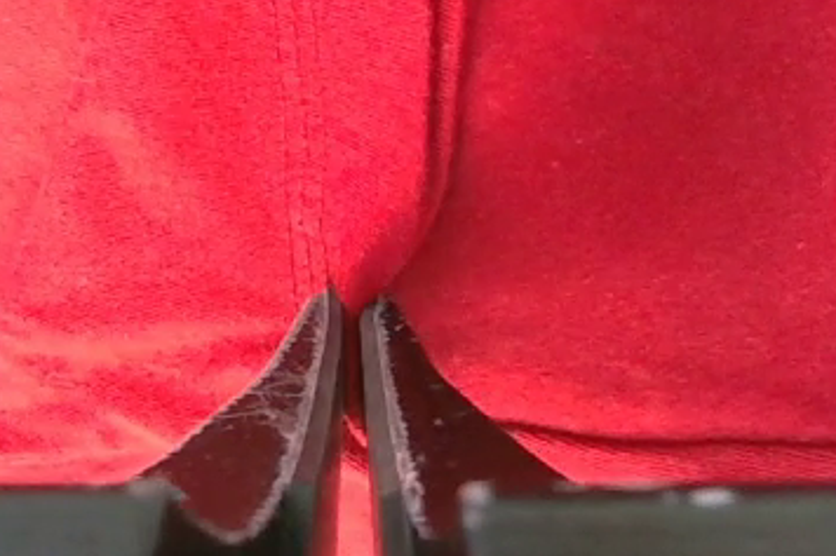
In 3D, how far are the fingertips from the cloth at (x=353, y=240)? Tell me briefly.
Roughly 1.8 centimeters.
